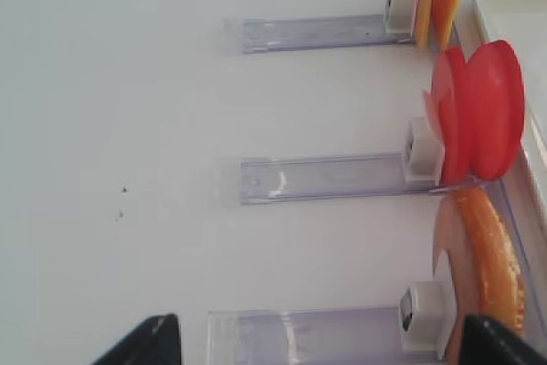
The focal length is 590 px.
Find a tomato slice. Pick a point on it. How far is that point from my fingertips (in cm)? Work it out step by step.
Where the fingertips would meet: at (320, 337), depth ≈ 12.1 cm
Tomato slice: at (496, 93), depth ≈ 32.9 cm
Forward = object depth − fingertip depth = 32.9 − 12.1 = 20.8 cm
Right of the fingertips ≈ 9.9 cm
Down from the fingertips ≈ -8.7 cm
Distance = √(forward² + right² + down²) = √(20.8² + 9.9² + (-8.7)²) = 24.6 cm
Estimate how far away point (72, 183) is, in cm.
39.9
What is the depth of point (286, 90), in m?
0.449
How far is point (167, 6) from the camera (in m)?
0.514
